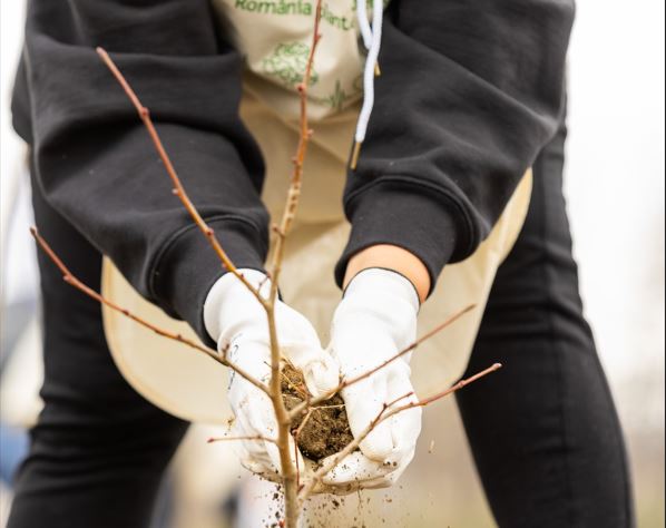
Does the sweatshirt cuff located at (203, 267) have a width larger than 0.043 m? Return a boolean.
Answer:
True
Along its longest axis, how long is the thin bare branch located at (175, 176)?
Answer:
0.19 m
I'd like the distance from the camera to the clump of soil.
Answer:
1.29 m
